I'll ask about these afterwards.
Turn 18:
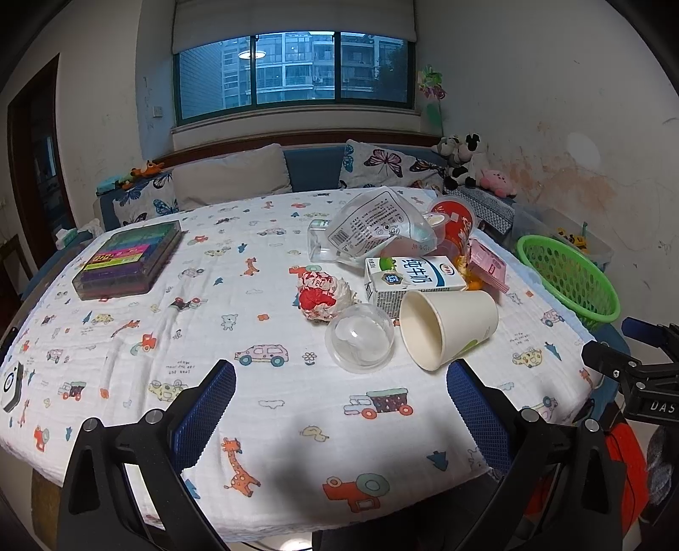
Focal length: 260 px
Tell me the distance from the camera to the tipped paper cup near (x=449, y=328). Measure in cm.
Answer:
It's roughly 19.9cm from the lens.
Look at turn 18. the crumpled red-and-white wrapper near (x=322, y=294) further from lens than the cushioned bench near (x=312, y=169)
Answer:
No.
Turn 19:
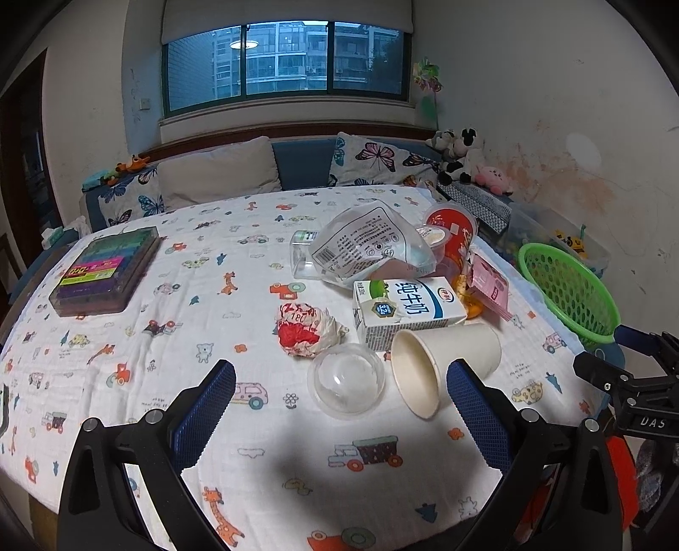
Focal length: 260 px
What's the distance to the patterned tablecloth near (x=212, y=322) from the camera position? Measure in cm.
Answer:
Its depth is about 27.8cm.
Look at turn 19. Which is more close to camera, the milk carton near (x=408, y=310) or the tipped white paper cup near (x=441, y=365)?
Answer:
The tipped white paper cup sits closer.
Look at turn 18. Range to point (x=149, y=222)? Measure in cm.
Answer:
Maybe 57.5cm.
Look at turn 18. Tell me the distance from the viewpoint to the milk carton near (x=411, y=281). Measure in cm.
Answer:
The depth is 26.9cm.
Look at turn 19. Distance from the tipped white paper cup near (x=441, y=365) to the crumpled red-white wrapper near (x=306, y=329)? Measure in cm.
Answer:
Best guess: 11.5cm.
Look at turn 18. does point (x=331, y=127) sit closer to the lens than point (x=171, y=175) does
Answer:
No.
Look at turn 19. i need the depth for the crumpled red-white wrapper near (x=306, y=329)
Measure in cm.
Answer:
Close to 22.2cm.
